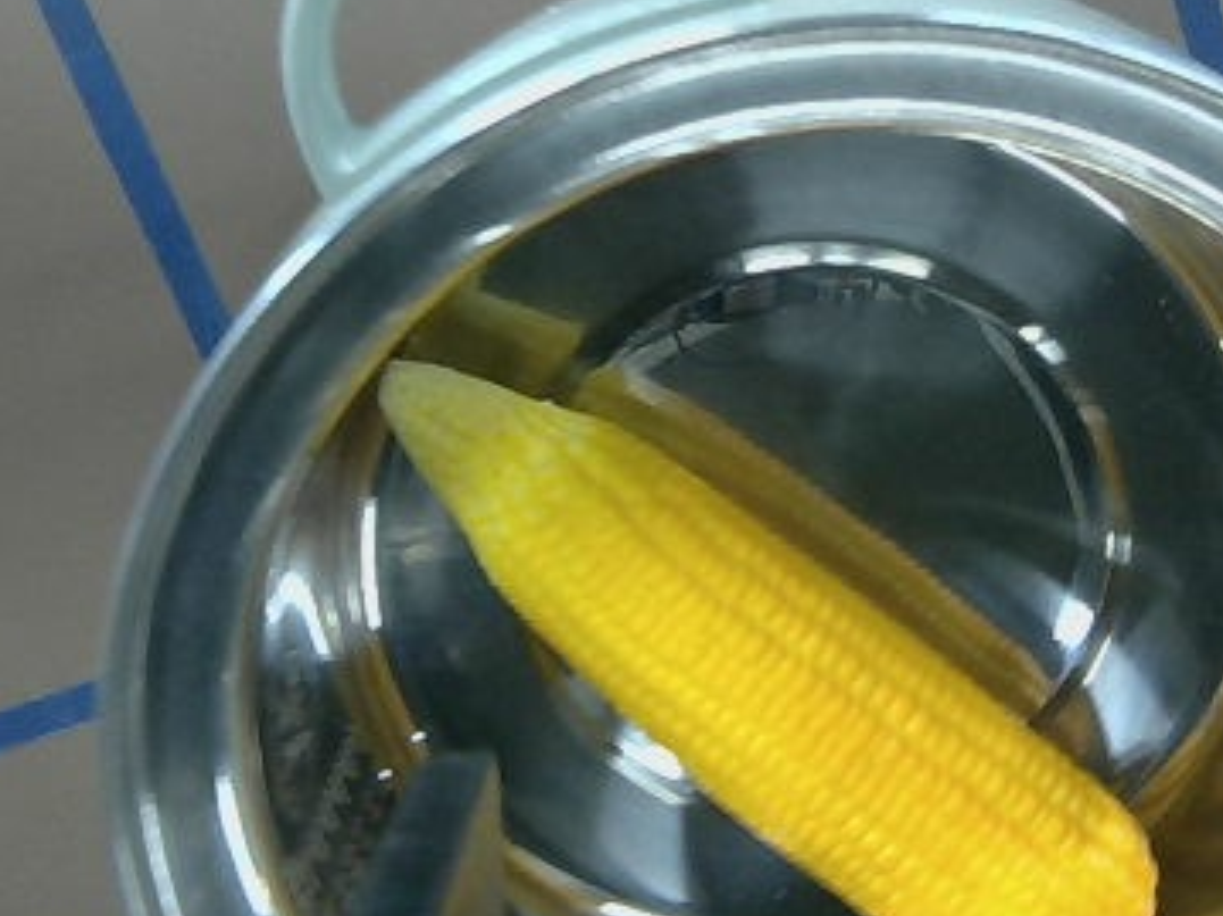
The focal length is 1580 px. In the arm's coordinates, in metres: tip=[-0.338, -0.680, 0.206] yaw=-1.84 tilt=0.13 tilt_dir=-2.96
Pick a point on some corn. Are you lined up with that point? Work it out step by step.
Corn: pixel (805, 706)
Going straight down, the gripper lands at: (754, 345)
Error right in the image: about 0.005 m
Error up in the image: about -0.053 m
Image right, in the arm's axes = (cos(yaw), sin(yaw)) = (cos(-1.84), sin(-1.84)) = (-0.266, -0.964)
Image up, in the arm's axes = (-sin(yaw), cos(yaw)) = (0.964, -0.266)
Move = error right * image right + error up * image up = 0.005 * (-0.266, -0.964) + (-0.053) * (0.964, -0.266) = (-0.052, 0.009) m
Target = tip + move = (-0.338, -0.680) + (-0.052, 0.009) = (-0.390, -0.671) m
Distance to move = sqrt((-0.052)^2 + 0.009^2) = 0.053 m
Lined up (within 0.02 m)? 0.053 >= 0.02, so no
